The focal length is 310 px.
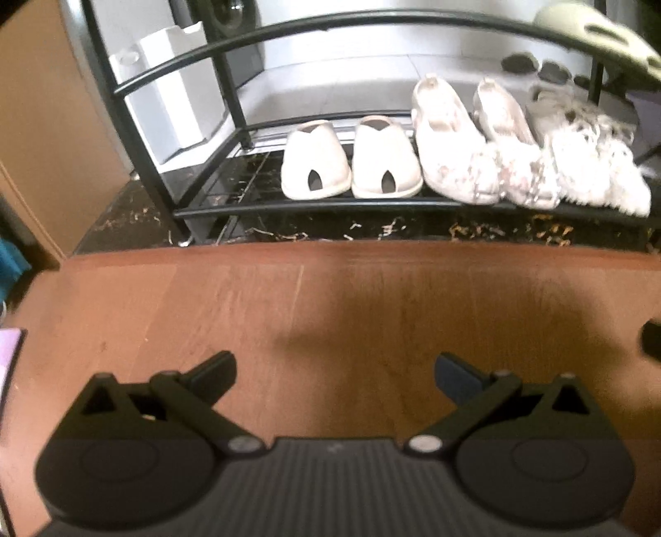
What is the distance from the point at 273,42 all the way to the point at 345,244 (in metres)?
1.515

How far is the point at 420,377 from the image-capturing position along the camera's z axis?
25.4 cm

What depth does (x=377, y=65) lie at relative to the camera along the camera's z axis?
1.053 metres

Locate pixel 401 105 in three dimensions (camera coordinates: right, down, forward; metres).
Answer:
(0.179, -0.461, 0.694)

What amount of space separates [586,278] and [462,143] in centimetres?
22.4

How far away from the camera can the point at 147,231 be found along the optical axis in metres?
0.476

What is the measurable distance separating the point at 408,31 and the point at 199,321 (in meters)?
1.584

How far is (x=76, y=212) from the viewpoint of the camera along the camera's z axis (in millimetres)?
495

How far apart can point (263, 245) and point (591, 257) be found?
445mm

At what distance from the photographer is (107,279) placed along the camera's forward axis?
41.0 cm

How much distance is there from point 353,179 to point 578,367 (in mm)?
333

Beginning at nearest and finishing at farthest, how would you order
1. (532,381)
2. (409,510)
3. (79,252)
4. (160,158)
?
(409,510)
(532,381)
(79,252)
(160,158)

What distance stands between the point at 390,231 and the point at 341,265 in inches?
3.11

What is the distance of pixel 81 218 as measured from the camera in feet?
1.680

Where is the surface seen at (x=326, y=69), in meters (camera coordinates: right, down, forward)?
(-0.030, -0.919, 1.102)

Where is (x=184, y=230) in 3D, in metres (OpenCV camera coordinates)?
(-0.218, -0.075, 0.409)

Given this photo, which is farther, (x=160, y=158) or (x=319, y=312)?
(x=160, y=158)

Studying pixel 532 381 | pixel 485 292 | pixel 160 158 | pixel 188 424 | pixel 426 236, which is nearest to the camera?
pixel 188 424

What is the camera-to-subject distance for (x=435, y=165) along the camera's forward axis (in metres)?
0.328

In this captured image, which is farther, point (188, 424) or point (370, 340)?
point (370, 340)

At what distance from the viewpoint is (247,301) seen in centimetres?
33.8

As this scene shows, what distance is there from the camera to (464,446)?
0.181 ft

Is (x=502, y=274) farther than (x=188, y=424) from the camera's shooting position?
Yes
